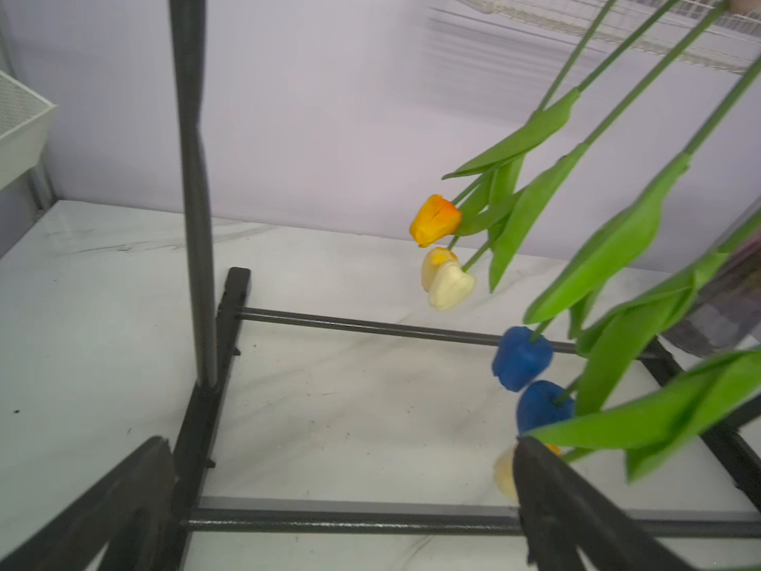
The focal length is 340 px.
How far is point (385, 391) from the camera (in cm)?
36.6
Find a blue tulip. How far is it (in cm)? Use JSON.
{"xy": [522, 358], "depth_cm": 24.0}
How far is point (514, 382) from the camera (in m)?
0.248
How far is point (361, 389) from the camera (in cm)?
36.2
